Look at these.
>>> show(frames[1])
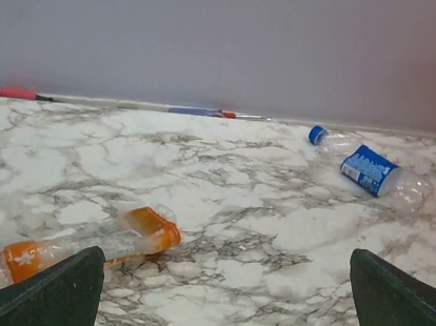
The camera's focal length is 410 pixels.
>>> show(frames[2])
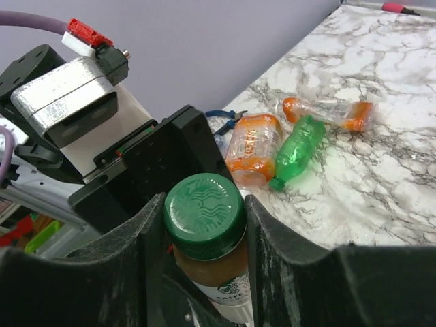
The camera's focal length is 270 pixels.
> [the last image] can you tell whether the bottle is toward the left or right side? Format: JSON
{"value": "right"}
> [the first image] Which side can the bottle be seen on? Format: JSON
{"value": "right"}
